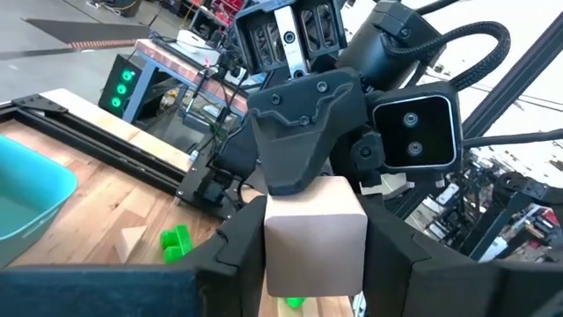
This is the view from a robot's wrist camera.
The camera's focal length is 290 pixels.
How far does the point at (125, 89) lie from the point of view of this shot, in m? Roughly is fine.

2.13 metres, roughly.

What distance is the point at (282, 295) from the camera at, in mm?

It's about 92 millimetres away.

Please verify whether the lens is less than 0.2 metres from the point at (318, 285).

Yes.

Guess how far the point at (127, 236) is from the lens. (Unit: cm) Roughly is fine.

39 centimetres from the camera.

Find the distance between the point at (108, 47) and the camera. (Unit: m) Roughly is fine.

It's about 3.46 metres away.

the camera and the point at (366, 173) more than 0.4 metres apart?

No.

